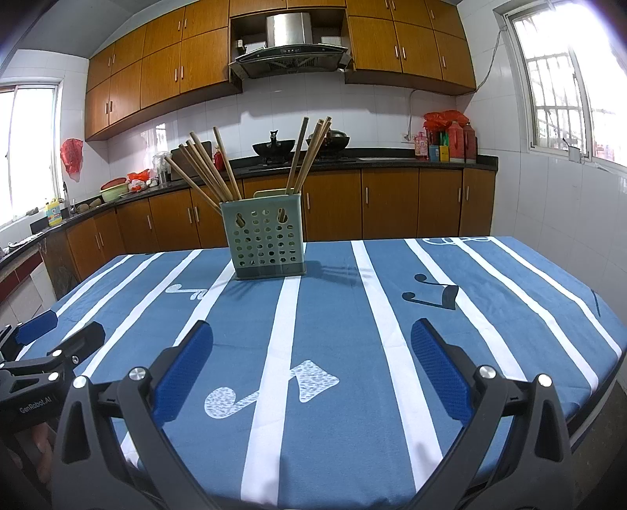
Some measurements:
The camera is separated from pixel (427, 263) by 17.1 inches.
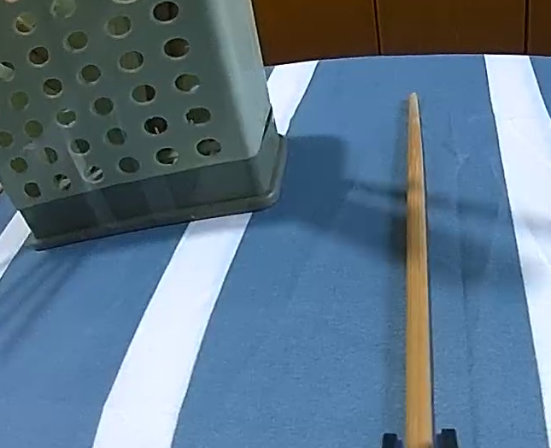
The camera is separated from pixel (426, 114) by 10.0 inches.
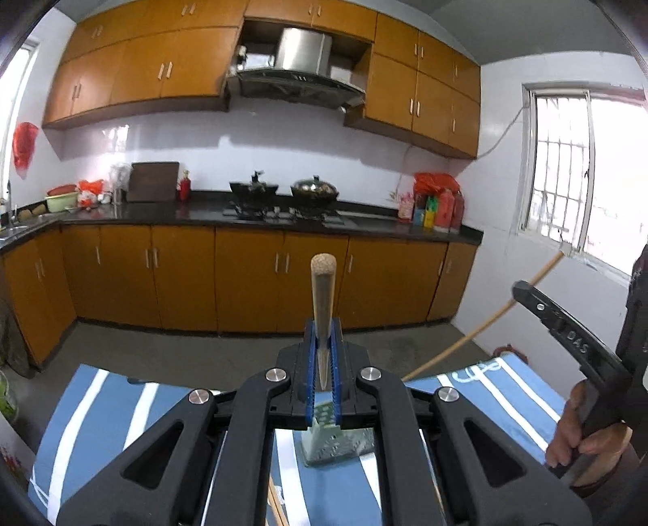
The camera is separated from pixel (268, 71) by 42.9 inches.
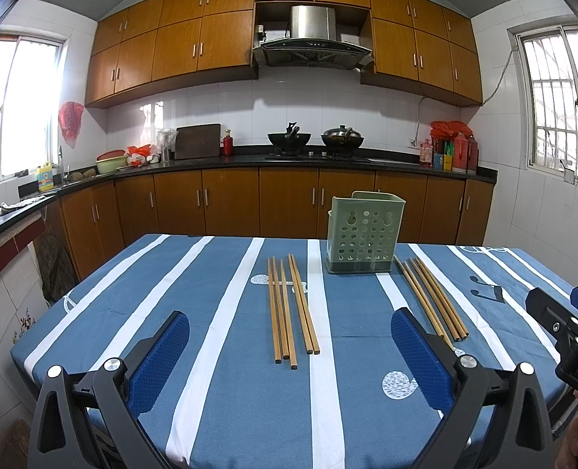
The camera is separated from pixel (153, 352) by 2.9 inches.
